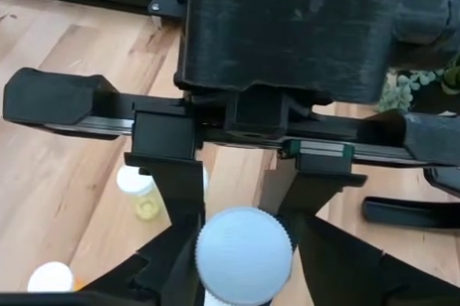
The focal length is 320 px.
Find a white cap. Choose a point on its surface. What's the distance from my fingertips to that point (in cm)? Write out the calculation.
Where the fingertips would meet: pixel (254, 225), depth ≈ 10.9 cm
White cap: pixel (243, 243), depth ≈ 8.6 cm
Ahead = object depth - fingertip depth = 8.6 - 10.9 = -2.3 cm
Right of the fingertips ≈ -0.5 cm
Down from the fingertips ≈ 0.1 cm
Straight-line distance = sqrt(ahead^2 + right^2 + down^2) = sqrt((-2.3)^2 + (-0.5)^2 + 0.1^2) = 2.4 cm
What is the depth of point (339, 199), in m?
0.299
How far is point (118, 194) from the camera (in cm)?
29.5
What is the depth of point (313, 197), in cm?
12.6
